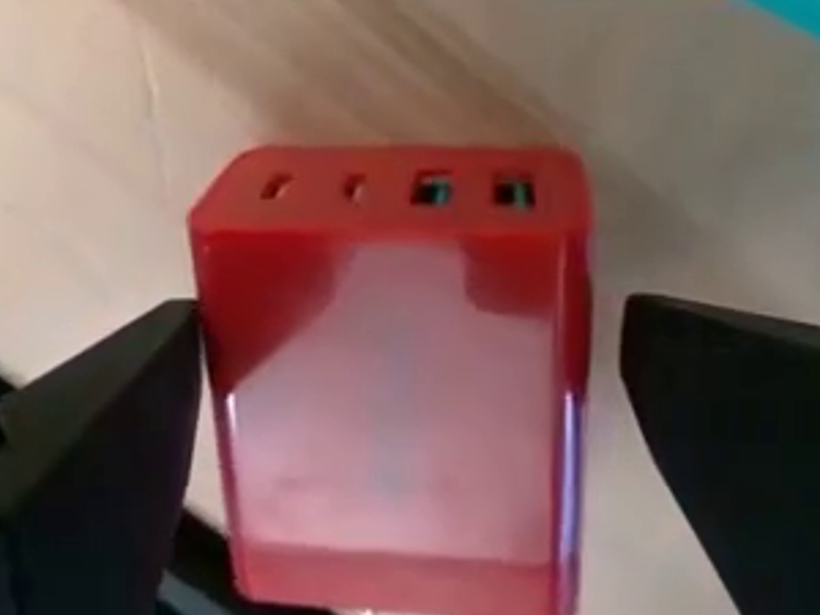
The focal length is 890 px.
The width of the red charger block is 4 cm.
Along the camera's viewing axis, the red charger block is 10 cm out.
